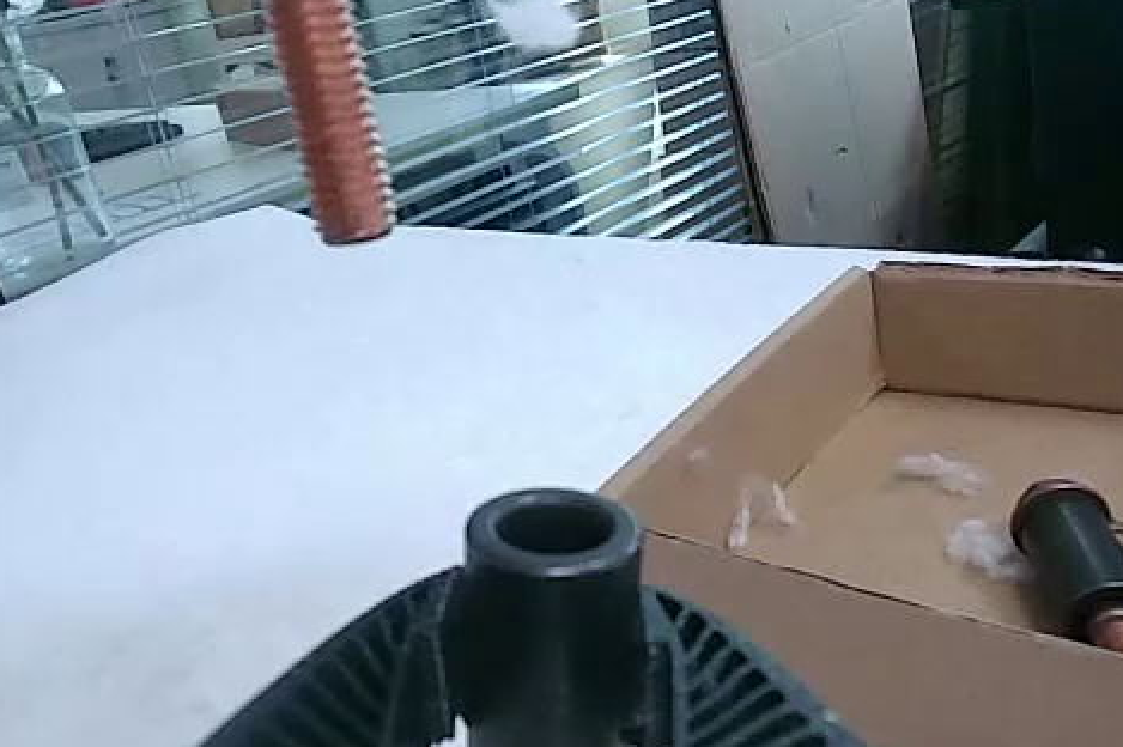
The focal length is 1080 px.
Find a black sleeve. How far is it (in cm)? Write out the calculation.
Position in the image: (549, 657)
Edges: (446, 667), (645, 667)
Size in pixels = 645 - 446 = 199 px
Real size ~ 2.2 cm
Depth = focal length * real size / size in pixels = 1080 * 2.2 / 199 = 11.9 cm
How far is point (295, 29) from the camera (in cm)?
10.8
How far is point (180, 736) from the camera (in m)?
0.255
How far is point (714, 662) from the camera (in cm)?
11.1
